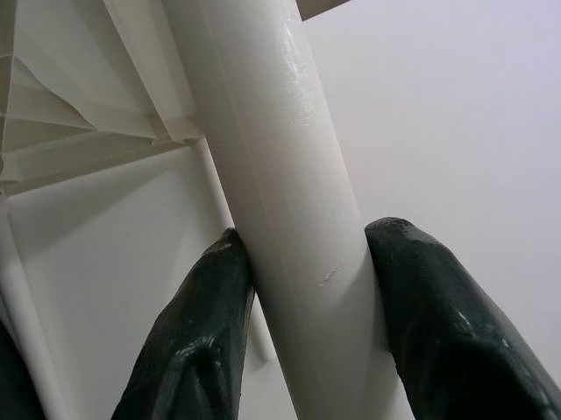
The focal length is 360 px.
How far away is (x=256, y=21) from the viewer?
0.072 metres

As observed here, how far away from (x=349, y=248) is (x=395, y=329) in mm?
18

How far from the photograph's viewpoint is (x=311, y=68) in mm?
79

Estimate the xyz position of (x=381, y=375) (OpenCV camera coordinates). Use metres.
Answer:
(0.022, 0.037, 0.076)

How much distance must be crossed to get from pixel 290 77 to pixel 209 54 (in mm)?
17

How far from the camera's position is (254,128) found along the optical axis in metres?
0.074

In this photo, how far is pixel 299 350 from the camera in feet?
0.259

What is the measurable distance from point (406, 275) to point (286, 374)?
0.039 m

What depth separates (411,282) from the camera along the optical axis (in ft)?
0.215

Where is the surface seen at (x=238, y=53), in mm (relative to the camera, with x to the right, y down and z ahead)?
(-9, -31, 72)

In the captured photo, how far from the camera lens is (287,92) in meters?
0.074

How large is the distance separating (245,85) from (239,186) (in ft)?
0.070

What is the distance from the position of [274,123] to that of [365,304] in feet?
0.142

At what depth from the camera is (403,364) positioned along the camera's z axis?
6.6 cm

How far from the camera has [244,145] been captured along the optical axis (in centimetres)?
7.5

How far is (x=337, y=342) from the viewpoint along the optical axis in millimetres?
76

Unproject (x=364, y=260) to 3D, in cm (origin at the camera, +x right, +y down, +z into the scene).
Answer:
(1.8, 1.2, 7.8)
